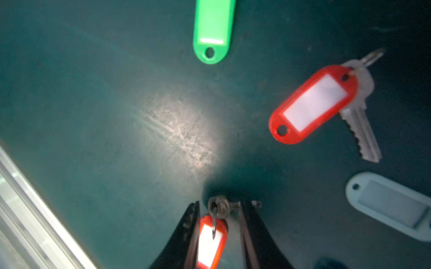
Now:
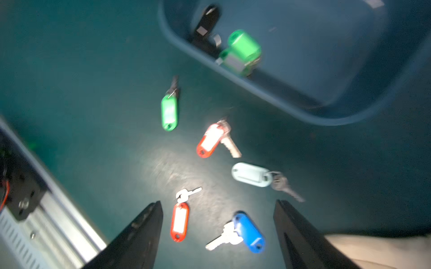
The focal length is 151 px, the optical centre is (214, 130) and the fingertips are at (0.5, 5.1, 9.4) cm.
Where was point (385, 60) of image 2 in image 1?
out of view
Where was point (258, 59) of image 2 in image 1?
out of view
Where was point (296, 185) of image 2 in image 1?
out of view
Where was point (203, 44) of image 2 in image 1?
out of view
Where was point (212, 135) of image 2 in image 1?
[320, 92]
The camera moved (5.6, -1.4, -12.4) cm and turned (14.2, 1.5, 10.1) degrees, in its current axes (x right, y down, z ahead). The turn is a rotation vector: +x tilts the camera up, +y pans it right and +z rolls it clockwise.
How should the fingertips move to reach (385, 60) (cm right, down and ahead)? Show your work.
In image 1: out of view, so can't triangulate
Estimated depth: about 15.0 cm
Right of the camera: about 17.1 cm
Down from the camera: about -6.5 cm
Offset = (right, down, depth) - fingertips = (17.1, -6.5, 15.0) - (0.5, 5.1, 9.4) = (16.6, -11.6, 5.6) cm
Between the fingers? no
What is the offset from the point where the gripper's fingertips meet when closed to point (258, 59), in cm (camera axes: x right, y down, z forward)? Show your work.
In image 1: out of view, so can't triangulate
Estimated depth: about 21.0 cm
Right of the camera: about 6.2 cm
Down from the camera: about -9.1 cm
Offset = (right, down, depth) - fingertips = (6.2, -9.1, 21.0) - (0.5, 5.1, 9.4) = (5.7, -14.2, 11.6) cm
Between the fingers? no
